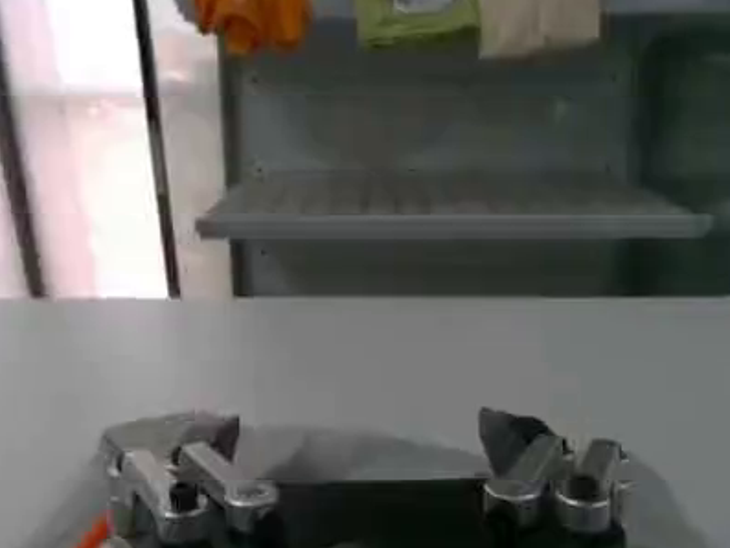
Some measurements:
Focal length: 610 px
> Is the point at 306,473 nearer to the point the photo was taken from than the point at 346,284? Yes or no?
Yes
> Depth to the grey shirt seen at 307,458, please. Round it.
Approx. 0.3 m
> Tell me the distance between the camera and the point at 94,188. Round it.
Approx. 1.7 m
